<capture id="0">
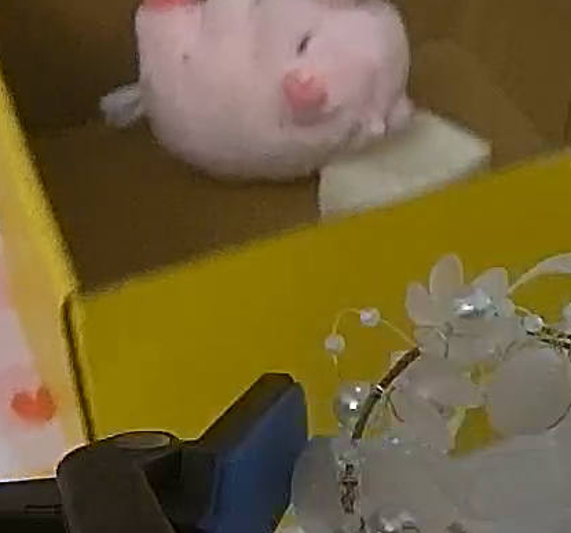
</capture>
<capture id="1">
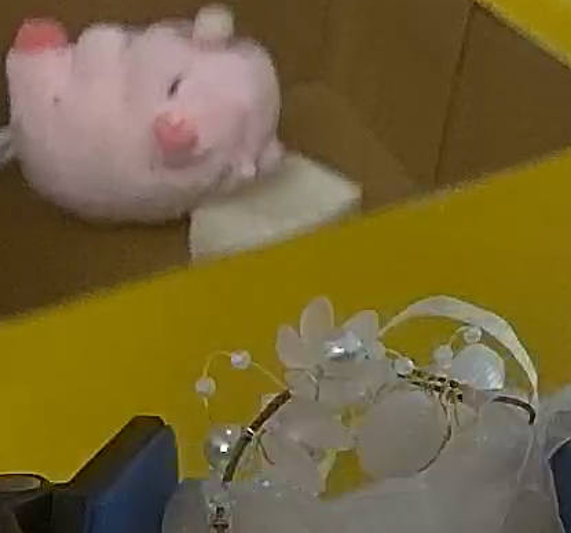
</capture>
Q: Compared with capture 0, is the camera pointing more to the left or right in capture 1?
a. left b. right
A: b
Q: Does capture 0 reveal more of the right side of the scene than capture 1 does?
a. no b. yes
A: a
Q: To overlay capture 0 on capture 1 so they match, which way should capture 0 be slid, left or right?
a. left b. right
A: a
